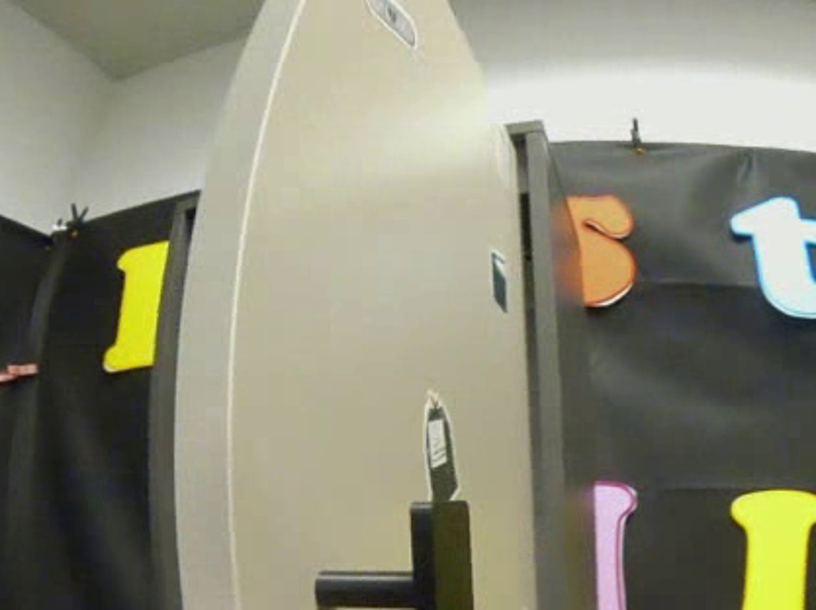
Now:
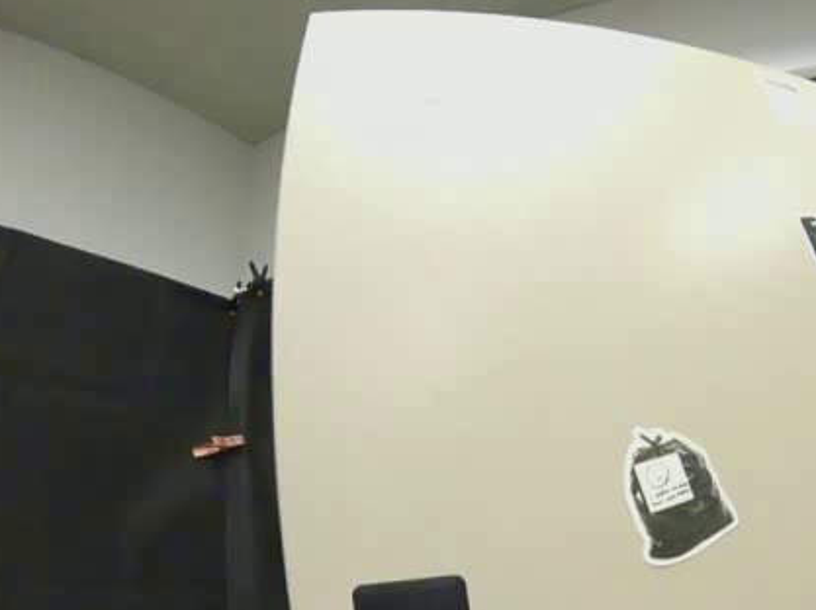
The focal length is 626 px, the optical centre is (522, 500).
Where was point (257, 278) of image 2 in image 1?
[77, 220]
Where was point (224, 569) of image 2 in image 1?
[6, 492]
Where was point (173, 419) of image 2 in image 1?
out of view
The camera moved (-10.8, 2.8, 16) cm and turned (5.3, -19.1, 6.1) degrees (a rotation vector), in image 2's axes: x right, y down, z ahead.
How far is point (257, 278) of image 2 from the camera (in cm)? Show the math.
Match in image 1: (77, 220)
Lens distortion: too large to triangulate
Depth ≈ 127.8 cm
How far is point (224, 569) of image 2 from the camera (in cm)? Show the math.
Match in image 1: (6, 492)
Lens distortion: too large to triangulate
Depth ≈ 106.5 cm
